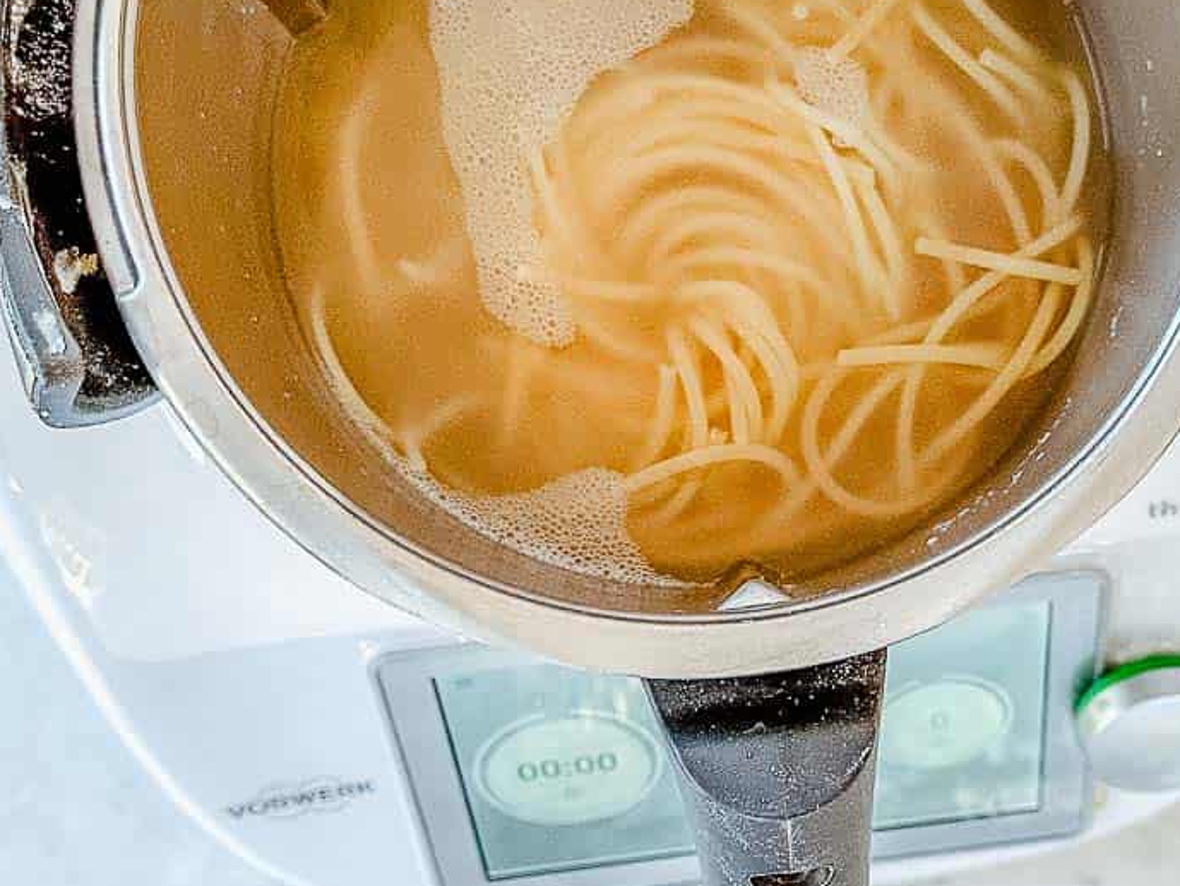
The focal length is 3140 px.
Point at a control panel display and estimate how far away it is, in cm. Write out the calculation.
Location: (615, 773)
Endpoints: (411, 792), (1066, 712)
Size in the image = √((1066 − 411)² + (792 − 712)²) = 660 px
Actual size ≈ 14.3 cm
Distance = focal length × actual size / size in the image = 3140 × 14.3 / 660 = 68.0 cm
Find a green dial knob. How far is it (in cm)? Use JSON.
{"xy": [1158, 722], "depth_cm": 67.7}
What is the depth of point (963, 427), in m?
0.638
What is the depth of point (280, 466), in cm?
55.7
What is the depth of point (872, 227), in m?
0.664
